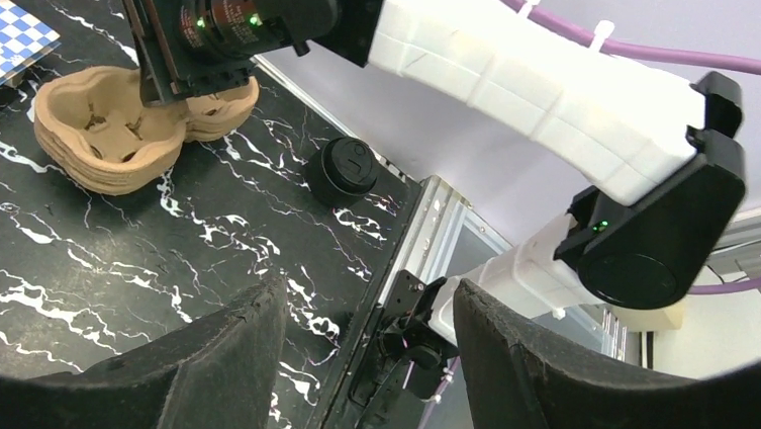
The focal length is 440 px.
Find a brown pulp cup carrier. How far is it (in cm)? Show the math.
Pixel: (113, 140)
Edge pixels: (34, 124), (217, 139)
Size in the image = √((217 − 34)² + (139 − 124)²) = 184 px
True size ≈ 18.3 cm
Depth = focal length × true size ÷ size in the image = 440 × 18.3 ÷ 184 = 43.8 cm
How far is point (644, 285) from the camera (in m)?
0.277
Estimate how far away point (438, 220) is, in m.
0.726
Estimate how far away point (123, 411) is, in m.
0.053
